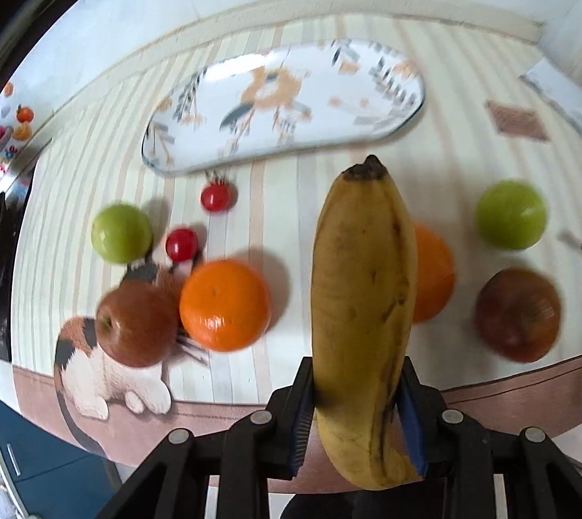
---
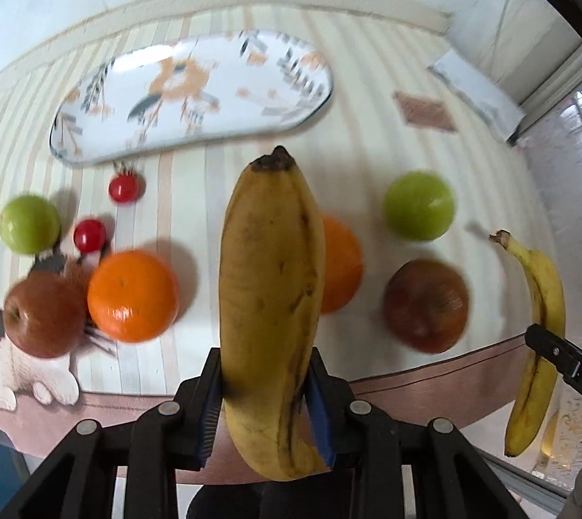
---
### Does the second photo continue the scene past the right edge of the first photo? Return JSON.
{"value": "yes"}

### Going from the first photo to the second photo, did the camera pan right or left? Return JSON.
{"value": "right"}

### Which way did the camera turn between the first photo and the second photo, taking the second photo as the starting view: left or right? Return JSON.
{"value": "left"}

